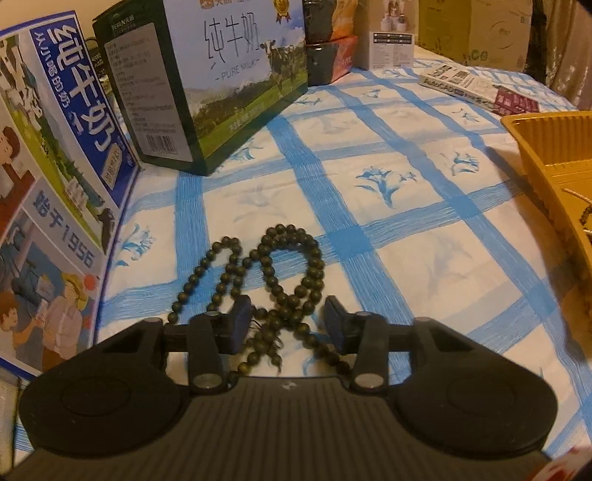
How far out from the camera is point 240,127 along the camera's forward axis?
28.6 centimetres

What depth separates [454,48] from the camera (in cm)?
60.7

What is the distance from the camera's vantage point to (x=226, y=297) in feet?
0.57

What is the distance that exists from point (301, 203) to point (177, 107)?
142 millimetres

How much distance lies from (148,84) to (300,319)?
0.786 feet

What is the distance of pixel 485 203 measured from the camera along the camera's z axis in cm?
20.8

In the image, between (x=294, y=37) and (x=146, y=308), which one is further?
(x=294, y=37)

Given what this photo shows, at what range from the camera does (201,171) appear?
263 millimetres

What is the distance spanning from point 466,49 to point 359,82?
20.60 inches

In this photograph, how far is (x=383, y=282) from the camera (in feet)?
0.56

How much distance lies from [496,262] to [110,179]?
1.131 ft

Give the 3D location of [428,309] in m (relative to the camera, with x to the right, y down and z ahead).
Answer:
(0.087, 0.047, 0.152)

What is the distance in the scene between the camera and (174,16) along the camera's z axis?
0.15m

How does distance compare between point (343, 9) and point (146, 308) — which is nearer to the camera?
point (146, 308)

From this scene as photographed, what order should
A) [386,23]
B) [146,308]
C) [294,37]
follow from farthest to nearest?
[386,23]
[294,37]
[146,308]

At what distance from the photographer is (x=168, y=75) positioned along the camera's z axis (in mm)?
190

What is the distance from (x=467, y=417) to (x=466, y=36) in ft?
3.08

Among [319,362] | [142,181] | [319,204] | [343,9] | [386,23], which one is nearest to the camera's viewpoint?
[319,362]

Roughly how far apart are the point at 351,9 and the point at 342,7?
1.68 inches

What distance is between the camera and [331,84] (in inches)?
16.67

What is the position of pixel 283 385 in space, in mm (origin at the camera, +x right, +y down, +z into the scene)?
(-1, 36, 59)

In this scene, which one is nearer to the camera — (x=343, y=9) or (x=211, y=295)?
(x=211, y=295)

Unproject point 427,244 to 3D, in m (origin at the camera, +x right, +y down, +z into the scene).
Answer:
(0.102, 0.007, 0.185)
